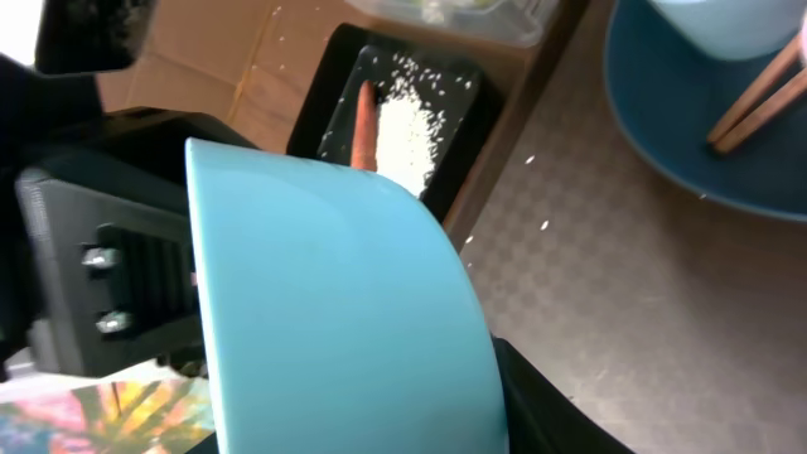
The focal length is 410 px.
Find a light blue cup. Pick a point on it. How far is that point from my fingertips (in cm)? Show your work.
Where the fingertips would meet: at (398, 375), depth: about 9.5 cm
Light blue cup: at (351, 360), depth: about 6.2 cm
Forward = object depth - fingertip depth = 6.2 - 9.5 = -3.3 cm
Right of the fingertips: about -0.7 cm
Down from the fingertips: about -1.4 cm
Straight-line distance = sqrt(forward^2 + right^2 + down^2) = sqrt((-3.3)^2 + (-0.7)^2 + (-1.4)^2) = 3.7 cm
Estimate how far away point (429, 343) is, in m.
0.07
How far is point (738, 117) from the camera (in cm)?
21.2
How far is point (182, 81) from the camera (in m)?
0.74
